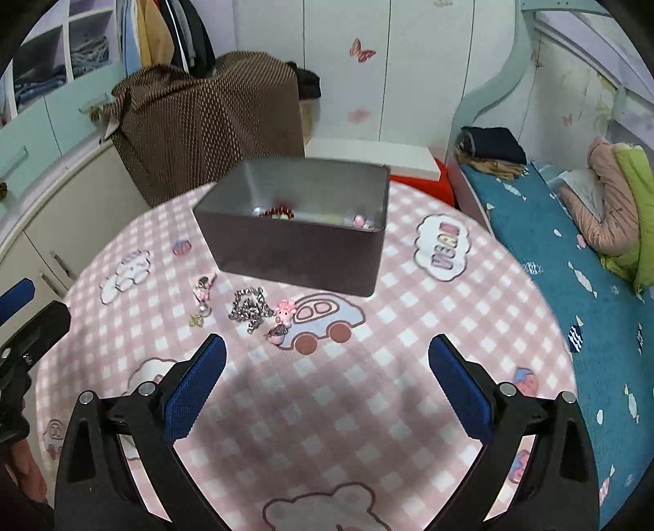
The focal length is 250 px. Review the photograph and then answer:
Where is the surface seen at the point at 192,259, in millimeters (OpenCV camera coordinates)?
(-136, -6, 230)

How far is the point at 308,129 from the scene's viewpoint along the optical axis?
1171mm

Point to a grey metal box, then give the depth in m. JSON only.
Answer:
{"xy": [299, 235], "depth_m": 0.163}

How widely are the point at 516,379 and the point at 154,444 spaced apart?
0.710ft

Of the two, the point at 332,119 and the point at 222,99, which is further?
the point at 332,119

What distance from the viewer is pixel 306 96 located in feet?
3.043

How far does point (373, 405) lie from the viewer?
14.1cm

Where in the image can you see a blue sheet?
(572, 253)

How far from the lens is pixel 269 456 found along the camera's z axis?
118 mm

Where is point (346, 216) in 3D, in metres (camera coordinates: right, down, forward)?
(0.020, -0.051, 0.257)

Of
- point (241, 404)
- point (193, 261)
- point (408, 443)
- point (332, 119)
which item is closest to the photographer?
point (408, 443)

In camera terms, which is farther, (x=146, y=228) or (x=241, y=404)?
(x=146, y=228)

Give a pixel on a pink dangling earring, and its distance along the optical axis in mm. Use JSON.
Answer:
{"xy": [203, 300], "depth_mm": 197}

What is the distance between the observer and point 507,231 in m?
0.670

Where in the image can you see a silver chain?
(250, 309)

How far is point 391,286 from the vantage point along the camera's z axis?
204mm

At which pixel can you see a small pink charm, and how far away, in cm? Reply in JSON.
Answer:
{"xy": [282, 317], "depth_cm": 18.0}

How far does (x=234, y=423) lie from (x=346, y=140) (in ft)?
4.321

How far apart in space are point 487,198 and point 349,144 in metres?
0.706

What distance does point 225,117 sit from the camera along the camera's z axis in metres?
0.502

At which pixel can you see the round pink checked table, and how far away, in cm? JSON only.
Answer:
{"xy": [409, 368], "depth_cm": 15.6}

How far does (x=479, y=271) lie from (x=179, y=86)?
75.3 cm

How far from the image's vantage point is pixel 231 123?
1.702 ft
